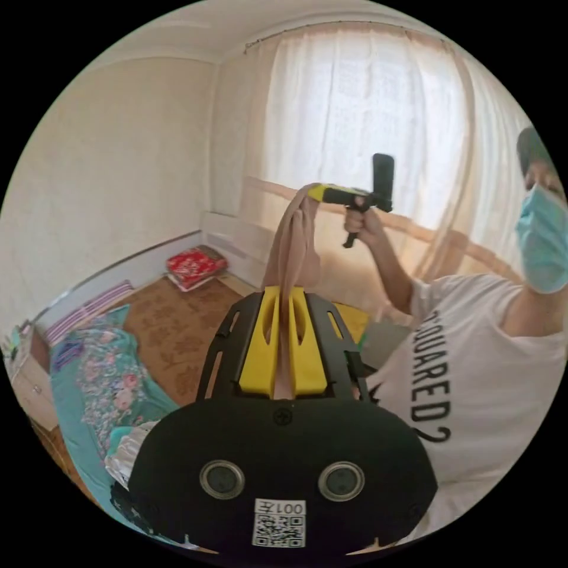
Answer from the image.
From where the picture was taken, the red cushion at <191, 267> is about 2.28 m away.
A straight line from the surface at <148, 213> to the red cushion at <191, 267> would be 1.09 m long.
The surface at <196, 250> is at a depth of 2.61 m.
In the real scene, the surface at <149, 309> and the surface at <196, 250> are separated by 1.29 m, point to point.
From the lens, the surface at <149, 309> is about 1.77 m away.
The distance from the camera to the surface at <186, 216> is 2.36 m.
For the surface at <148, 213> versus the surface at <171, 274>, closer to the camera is the surface at <148, 213>.
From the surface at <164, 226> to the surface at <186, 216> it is 0.41 m.
